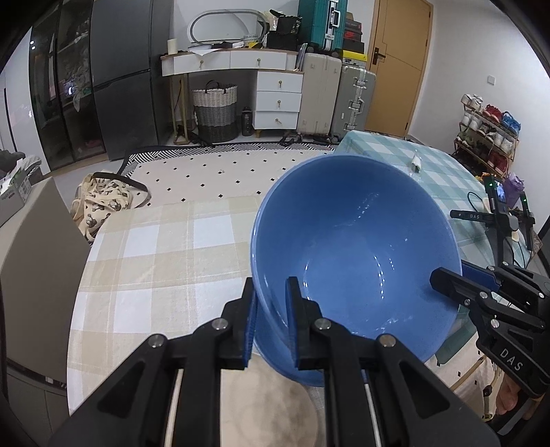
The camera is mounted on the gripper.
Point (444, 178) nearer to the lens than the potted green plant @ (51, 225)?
Can't see any potted green plant
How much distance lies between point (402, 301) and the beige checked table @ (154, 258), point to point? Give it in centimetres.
37.0 centimetres
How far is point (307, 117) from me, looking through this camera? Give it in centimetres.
147.9 centimetres
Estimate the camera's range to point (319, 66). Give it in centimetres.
117.2 centimetres
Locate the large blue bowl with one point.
(354, 261)
